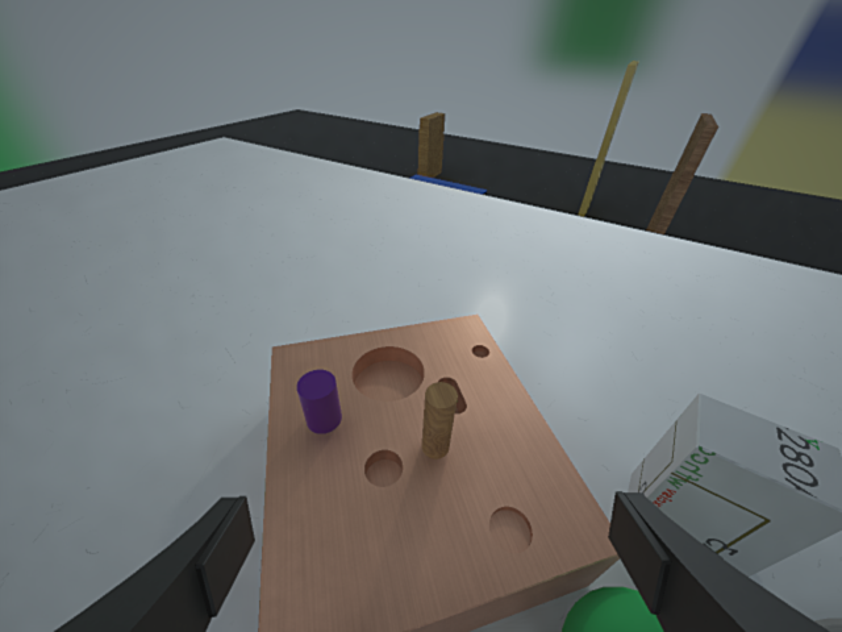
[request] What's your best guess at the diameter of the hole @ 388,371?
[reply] 4.6 cm
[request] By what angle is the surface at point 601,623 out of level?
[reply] 48 degrees
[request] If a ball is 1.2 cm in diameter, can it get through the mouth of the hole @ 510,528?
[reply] yes
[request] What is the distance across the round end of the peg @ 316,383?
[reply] 1.9 cm
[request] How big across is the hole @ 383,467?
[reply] 1.9 cm
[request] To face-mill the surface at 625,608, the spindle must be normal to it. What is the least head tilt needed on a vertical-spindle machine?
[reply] 38 degrees
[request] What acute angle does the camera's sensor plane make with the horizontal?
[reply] 50 degrees
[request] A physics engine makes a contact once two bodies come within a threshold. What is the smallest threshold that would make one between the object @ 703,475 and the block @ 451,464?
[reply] 3.8 cm
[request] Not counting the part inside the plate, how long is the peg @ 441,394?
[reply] 4.3 cm
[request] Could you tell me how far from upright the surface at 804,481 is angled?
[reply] 90 degrees
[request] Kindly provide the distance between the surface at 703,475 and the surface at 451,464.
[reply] 11.5 cm
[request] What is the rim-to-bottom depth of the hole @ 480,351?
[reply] 0.6 cm
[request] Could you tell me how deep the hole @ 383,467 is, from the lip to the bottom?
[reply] 1.0 cm
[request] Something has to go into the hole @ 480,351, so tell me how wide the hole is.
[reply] 1.2 cm
